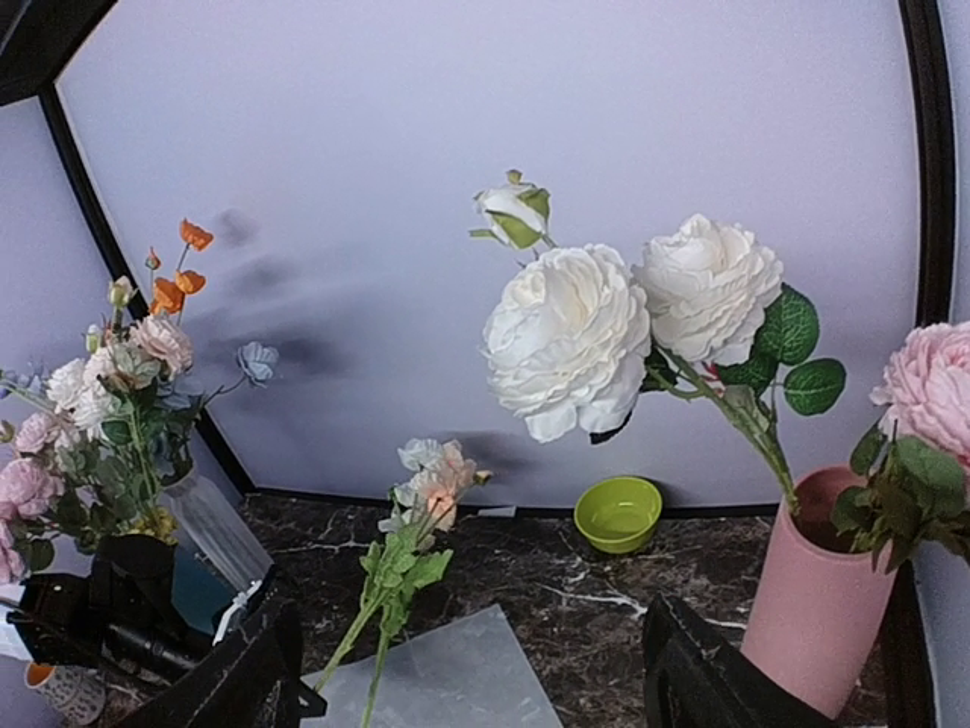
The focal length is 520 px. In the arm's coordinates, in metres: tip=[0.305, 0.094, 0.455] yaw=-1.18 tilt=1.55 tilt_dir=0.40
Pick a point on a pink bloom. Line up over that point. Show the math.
Pink bloom: at (920, 372)
Spot straight below the gripper: below the picture
Offset right in the picture ~ 0.166 m
Offset up in the picture ~ 0.068 m
Picture right, in the arm's axes = (cos(yaw), sin(yaw)) = (cos(-1.18), sin(-1.18)) = (0.381, -0.925)
Picture up, in the arm's axes = (-sin(yaw), cos(yaw)) = (0.925, 0.381)
Move = offset right * picture right + offset up * picture up = 0.166 * (0.381, -0.925) + 0.068 * (0.925, 0.381) = (0.126, -0.128) m
Target = tip + move = (0.305, 0.094) + (0.126, -0.128) = (0.431, -0.034) m
Length of the move = sqrt(0.126**2 + (-0.128)**2) = 0.180 m
Lined up to begin with (within 0.02 m)? 0.180 >= 0.02, so no
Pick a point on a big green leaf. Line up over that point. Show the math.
Big green leaf: at (816, 382)
Spot straight below the gripper: below the picture
Offset right in the picture ~ 0.160 m
Offset up in the picture ~ 0.137 m
Picture right, in the arm's axes = (cos(yaw), sin(yaw)) = (cos(-1.18), sin(-1.18)) = (0.381, -0.925)
Picture up, in the arm's axes = (-sin(yaw), cos(yaw)) = (0.925, 0.381)
Move = offset right * picture right + offset up * picture up = 0.160 * (0.381, -0.925) + 0.137 * (0.925, 0.381) = (0.188, -0.096) m
Target = tip + move = (0.305, 0.094) + (0.188, -0.096) = (0.493, -0.002) m
Length of the move = sqrt(0.188**2 + (-0.096)**2) = 0.211 m
Lined up to begin with (within 0.02 m)? 0.211 >= 0.02, so no
